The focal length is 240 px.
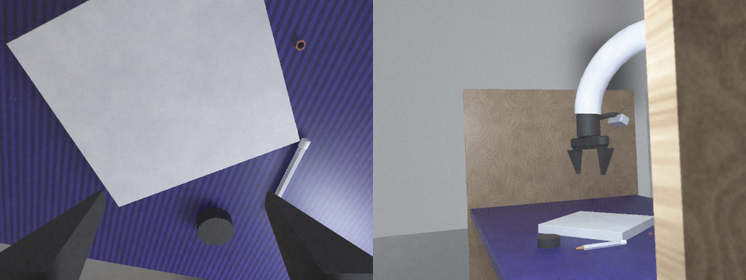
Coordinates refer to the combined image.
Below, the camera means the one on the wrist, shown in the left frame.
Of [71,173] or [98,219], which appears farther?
[71,173]

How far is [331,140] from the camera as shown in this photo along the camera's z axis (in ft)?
1.004

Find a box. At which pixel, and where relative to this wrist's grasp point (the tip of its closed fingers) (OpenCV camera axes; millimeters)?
(161, 88), offset (-25, -91, 96)

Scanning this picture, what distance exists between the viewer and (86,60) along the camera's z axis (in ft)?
0.791

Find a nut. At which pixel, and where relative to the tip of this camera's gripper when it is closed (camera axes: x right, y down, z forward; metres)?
[302, 45], offset (0.123, -0.137, 0.100)

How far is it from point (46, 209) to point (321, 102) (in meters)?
0.389

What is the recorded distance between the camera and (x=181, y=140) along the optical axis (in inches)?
10.96

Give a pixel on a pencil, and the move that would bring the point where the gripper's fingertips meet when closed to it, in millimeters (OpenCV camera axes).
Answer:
(292,166), offset (136, -4, 153)

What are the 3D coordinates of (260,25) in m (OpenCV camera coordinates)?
(0.069, -0.108, 0.229)

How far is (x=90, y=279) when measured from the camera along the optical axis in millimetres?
1659

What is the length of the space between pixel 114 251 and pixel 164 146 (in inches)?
8.43

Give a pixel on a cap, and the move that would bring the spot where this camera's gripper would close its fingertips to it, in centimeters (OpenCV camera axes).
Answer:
[215, 226], offset (4.0, 8.1, 17.8)

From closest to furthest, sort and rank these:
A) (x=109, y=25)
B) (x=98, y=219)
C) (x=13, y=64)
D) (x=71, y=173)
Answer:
(x=98, y=219), (x=109, y=25), (x=13, y=64), (x=71, y=173)

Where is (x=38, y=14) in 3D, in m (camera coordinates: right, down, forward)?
(-0.149, -0.125, 0.244)

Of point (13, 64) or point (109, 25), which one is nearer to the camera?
point (109, 25)

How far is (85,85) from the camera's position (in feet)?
0.824

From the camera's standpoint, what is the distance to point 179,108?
0.262m

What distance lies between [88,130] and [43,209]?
0.162 metres

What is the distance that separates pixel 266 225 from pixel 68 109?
311 mm

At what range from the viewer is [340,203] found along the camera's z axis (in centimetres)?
34.8

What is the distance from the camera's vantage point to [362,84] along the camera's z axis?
0.277 m
